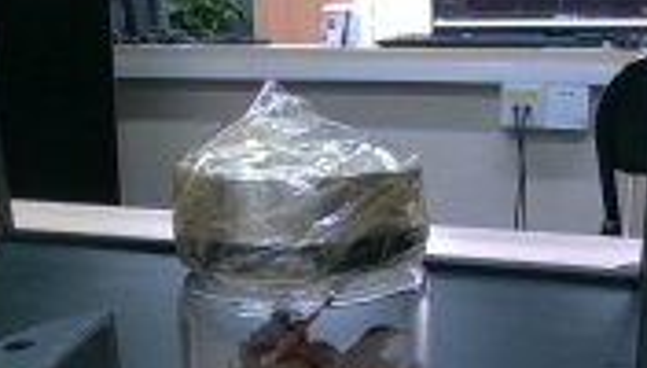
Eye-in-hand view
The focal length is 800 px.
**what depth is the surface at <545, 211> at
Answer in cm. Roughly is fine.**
178 cm

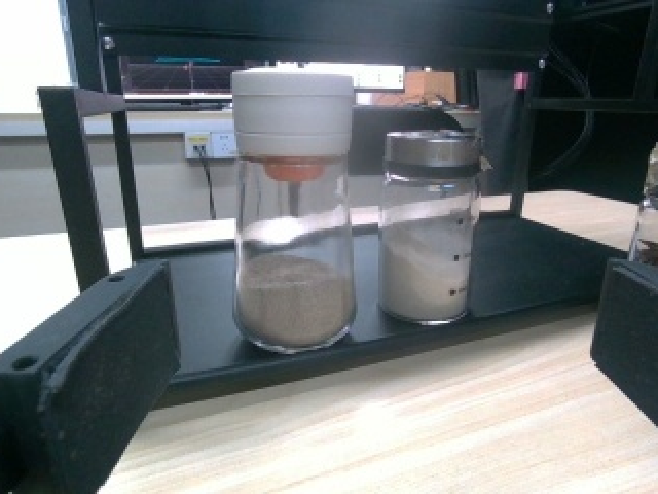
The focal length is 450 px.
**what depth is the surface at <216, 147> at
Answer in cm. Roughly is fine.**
172 cm

